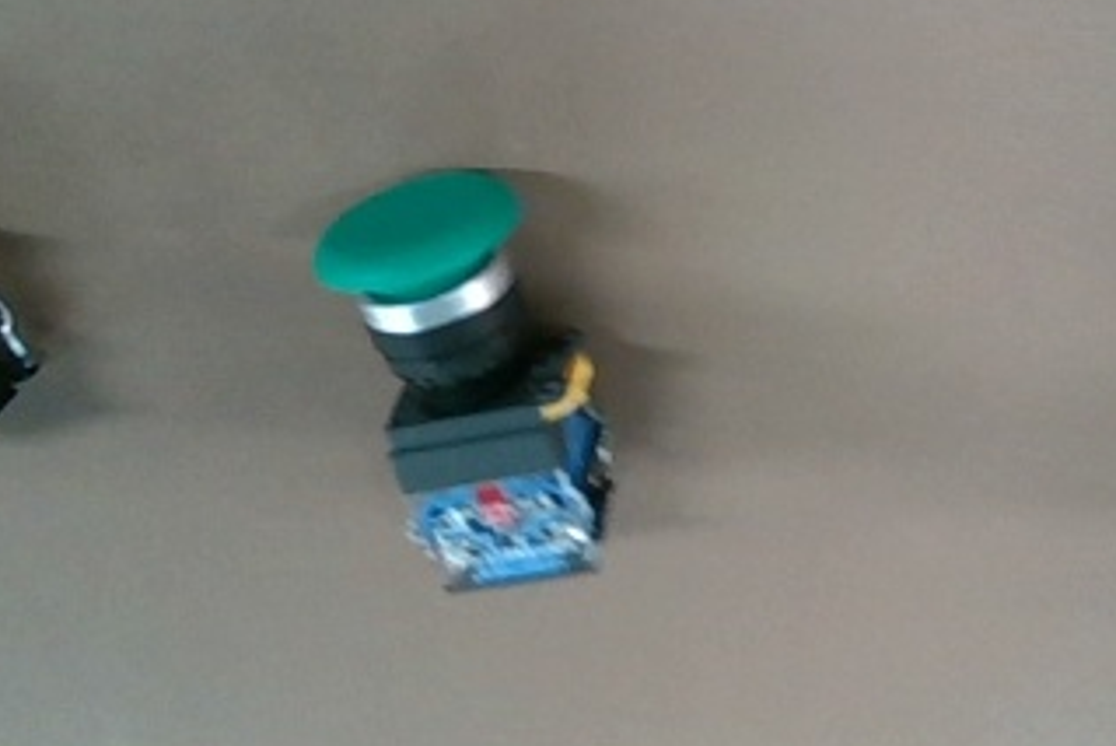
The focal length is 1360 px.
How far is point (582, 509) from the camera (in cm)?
26.2
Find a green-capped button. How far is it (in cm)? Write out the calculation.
Pixel: (418, 236)
Endpoints: (322, 280), (515, 197)
Apparent span = √((515 − 322)² + (280 − 197)²) = 210 px
Real span ≈ 3.8 cm
Distance from the camera = focal length × real span / apparent span = 1360 × 3.8 / 210 = 24.6 cm
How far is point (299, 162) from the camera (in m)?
0.265
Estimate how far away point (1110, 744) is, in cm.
31.4
